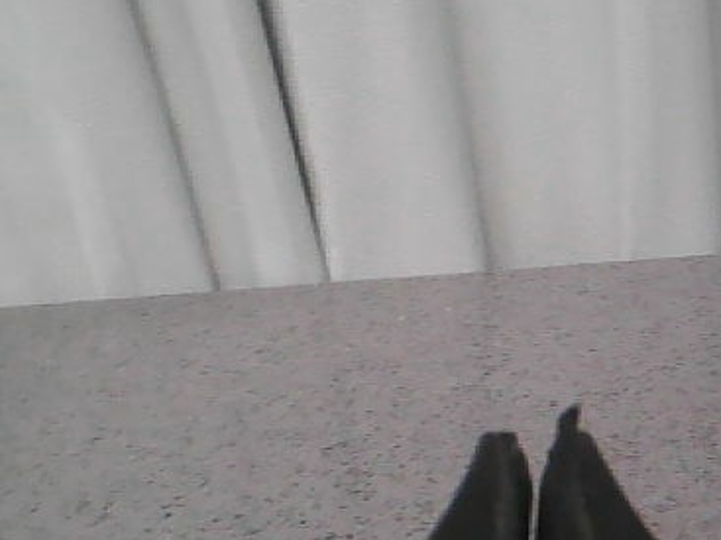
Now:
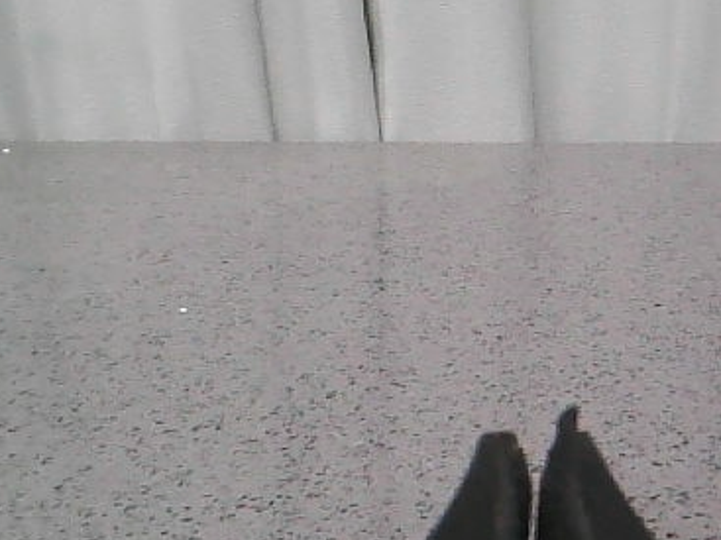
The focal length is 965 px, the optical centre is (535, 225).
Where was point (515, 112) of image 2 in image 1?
[465, 241]
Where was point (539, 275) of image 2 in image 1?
hidden
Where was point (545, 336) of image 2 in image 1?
out of view
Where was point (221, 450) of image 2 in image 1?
out of view
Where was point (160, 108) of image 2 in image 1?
[88, 265]
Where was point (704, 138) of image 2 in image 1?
[662, 253]
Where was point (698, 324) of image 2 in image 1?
out of view
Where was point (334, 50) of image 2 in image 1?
[269, 196]
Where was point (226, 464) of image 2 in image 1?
out of view
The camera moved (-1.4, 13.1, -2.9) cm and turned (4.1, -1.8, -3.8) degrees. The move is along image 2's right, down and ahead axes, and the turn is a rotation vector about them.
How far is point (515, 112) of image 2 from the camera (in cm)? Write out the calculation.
Same point in image 1: (465, 241)
Lens distortion: small
Without the rotation = (465, 241) rotated by (-4.1, 1.8, 3.8) degrees = (492, 306)
Parallax in y = 306 − 112 = 194 px
Pixels from centre = 306 − 225 = 81 px
Depth = (focal length × move down − pixels from centre × move ahead) / parallax = (965 × 13.1 − 81 × (-2.9)) / 194 = (12641.5 − (-234.9)) / 194 = 12876.4 / 194 = 66.4 cm
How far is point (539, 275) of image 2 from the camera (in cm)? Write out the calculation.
Same point in image 1: hidden, so can't triangulate
Depth ≈ 44.5 cm
